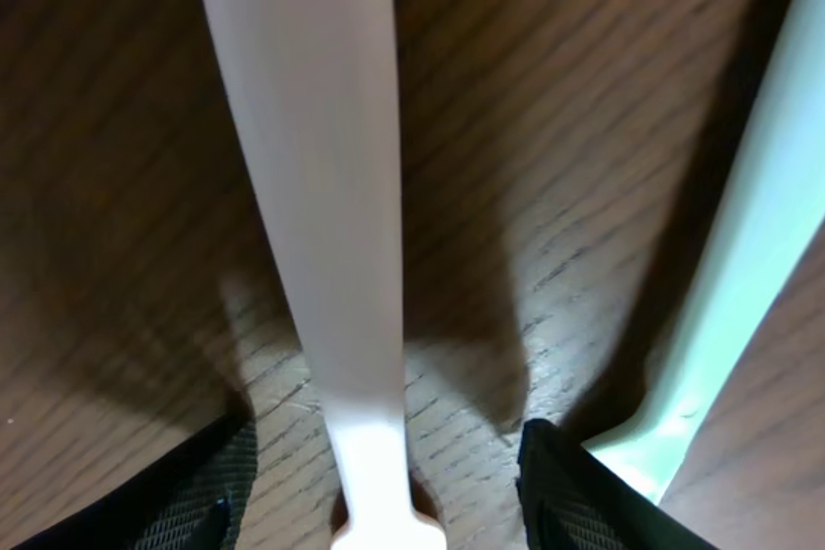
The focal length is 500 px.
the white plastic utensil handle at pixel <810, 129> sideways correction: 0.059 metres right
